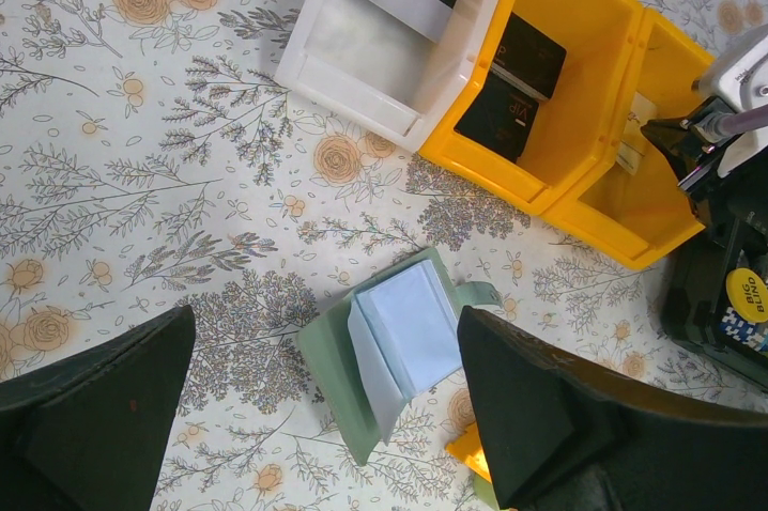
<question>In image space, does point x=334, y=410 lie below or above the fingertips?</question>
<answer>below</answer>
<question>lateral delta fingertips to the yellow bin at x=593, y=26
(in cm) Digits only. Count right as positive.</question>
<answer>22.3</answer>
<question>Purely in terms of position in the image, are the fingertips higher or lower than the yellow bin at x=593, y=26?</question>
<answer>lower</answer>
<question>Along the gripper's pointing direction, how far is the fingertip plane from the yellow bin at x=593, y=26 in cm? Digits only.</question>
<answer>32.5</answer>
